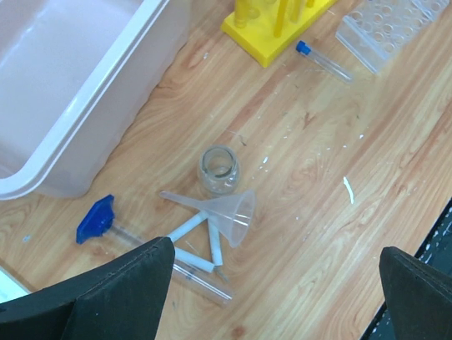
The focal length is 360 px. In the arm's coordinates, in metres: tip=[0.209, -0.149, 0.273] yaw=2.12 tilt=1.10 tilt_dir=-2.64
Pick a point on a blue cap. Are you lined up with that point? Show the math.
Blue cap: at (97, 221)
Where the gripper would land if lowered straight down: (252, 272)
Gap right in the picture ≈ -0.157 m
Gap up in the picture ≈ 0.044 m
Picture right, in the arm's axes = (cos(yaw), sin(yaw)) = (cos(2.12), sin(2.12)) = (-0.522, 0.853)
Picture up, in the arm's axes = (-sin(yaw), cos(yaw)) = (-0.853, -0.522)
Move = gap right × picture right + gap up × picture up = -0.157 × (-0.522, 0.853) + 0.044 × (-0.853, -0.522) = (0.044, -0.157) m
Goal = tip + move = (0.209, -0.149) + (0.044, -0.157) = (0.253, -0.306) m
Length of the move = √(0.044² + (-0.157)²) = 0.163 m
Lined up (within 0.02 m)? 0.163 ≥ 0.02, so no
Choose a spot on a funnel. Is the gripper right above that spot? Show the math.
Funnel: at (229, 209)
Where the gripper would land if lowered straight down: (252, 272)
Gap right in the picture ≈ -0.028 m
Gap up in the picture ≈ 0.064 m
Picture right, in the arm's axes = (cos(yaw), sin(yaw)) = (cos(2.12), sin(2.12)) = (-0.522, 0.853)
Picture up, in the arm's axes = (-sin(yaw), cos(yaw)) = (-0.853, -0.522)
Move = gap right × picture right + gap up × picture up = -0.028 × (-0.522, 0.853) + 0.064 × (-0.853, -0.522) = (-0.040, -0.057) m
Goal = tip + move = (0.209, -0.149) + (-0.040, -0.057) = (0.169, -0.206) m
Length of the move = √((-0.040)² + (-0.057)²) = 0.070 m
Lined up (within 0.02 m)? 0.070 ≥ 0.02, so no
